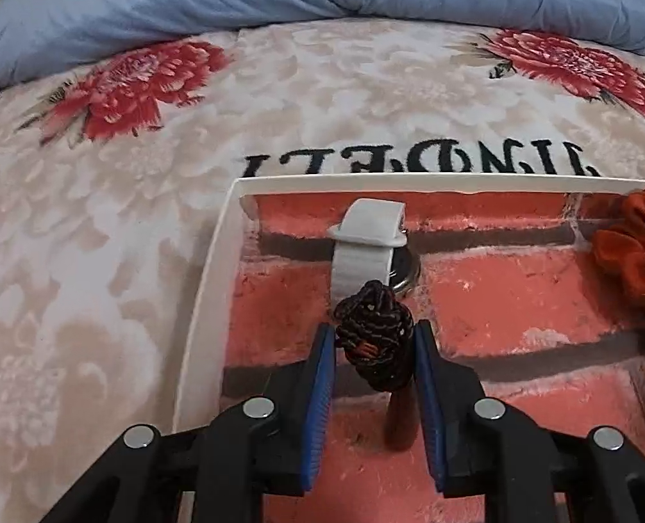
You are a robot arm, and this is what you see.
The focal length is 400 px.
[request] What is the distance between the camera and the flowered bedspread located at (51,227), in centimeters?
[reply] 24.8 centimeters
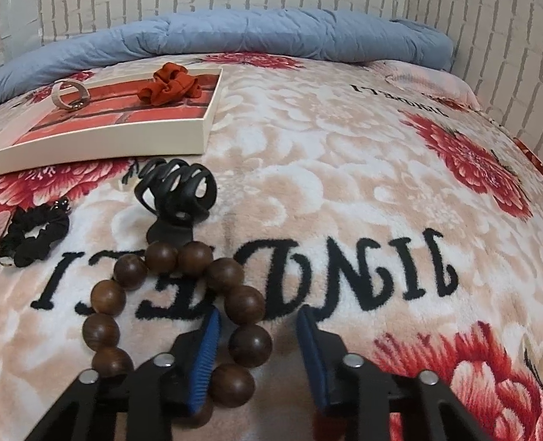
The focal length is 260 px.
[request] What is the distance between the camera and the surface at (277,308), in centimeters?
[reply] 12.3 centimeters
